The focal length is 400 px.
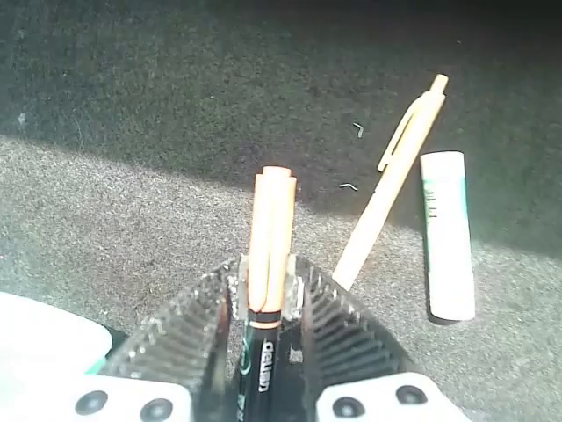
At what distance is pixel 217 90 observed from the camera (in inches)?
9.00

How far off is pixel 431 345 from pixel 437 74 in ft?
0.49

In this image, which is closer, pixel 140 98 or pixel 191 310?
pixel 191 310

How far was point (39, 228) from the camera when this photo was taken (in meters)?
0.24

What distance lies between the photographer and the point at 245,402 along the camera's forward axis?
5.63 inches

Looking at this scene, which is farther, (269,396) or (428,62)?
(428,62)

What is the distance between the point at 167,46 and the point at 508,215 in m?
0.21

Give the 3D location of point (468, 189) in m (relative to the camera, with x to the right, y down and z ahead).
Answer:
(0.106, -0.009, 0.222)

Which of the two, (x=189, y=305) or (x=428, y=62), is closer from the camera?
(x=189, y=305)

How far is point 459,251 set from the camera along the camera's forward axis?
0.698 ft

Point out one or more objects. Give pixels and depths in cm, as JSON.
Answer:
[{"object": "orange cap", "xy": [270, 228], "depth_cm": 13.7}, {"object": "white glue stick", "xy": [449, 233], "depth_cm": 21.2}, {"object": "beige pen", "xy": [391, 180], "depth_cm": 21.6}]

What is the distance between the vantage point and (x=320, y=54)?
0.23 metres

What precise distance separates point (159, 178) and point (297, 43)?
0.11 metres

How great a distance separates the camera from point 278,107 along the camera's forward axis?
227 millimetres

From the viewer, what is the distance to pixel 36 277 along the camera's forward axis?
23.6 centimetres

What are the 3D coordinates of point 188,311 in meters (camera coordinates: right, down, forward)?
(-0.024, 0.029, 0.107)

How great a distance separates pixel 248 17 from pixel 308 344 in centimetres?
19.5

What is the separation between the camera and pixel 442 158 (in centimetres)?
21.0
